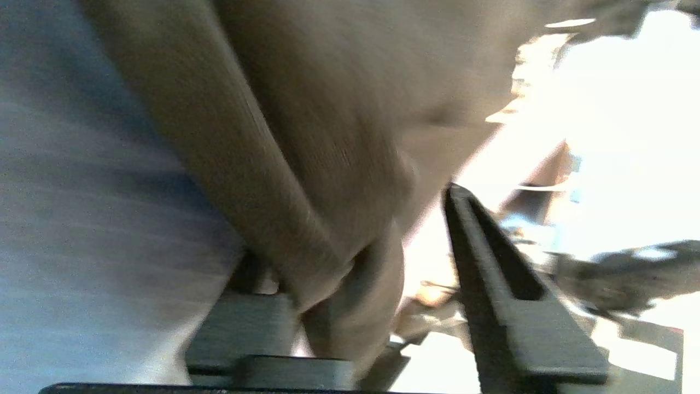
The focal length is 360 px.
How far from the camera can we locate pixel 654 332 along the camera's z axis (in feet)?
2.794

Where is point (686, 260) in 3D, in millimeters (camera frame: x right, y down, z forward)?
(444, 74, 462)

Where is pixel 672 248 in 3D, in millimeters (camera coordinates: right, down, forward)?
(437, 60, 475)

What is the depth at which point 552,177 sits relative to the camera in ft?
3.726

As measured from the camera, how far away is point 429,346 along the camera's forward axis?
0.450 meters

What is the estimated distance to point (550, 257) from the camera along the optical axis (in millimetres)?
550

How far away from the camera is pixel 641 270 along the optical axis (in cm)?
47.5

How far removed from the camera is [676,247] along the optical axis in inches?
18.63

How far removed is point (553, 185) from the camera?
1139 mm

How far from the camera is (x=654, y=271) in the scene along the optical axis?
469 millimetres

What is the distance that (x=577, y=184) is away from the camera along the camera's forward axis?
46.31 inches
